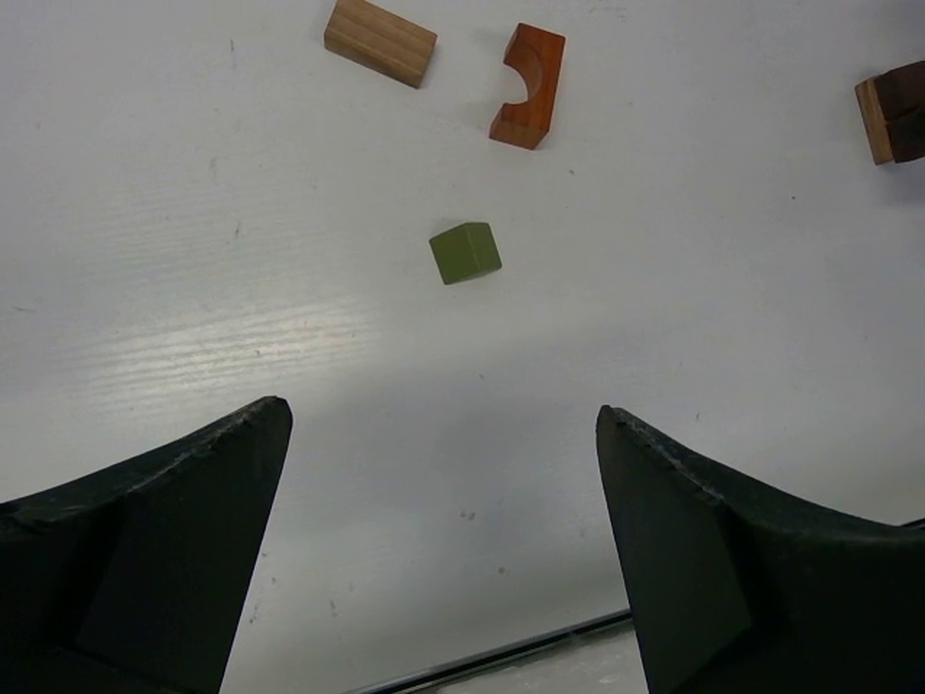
**Question:** Along the camera axes (x right, y down, z forward), how far is the orange arch from the camera in each direction? Give signed values in cm.
**Answer:** 3.6, -14.3, 32.7

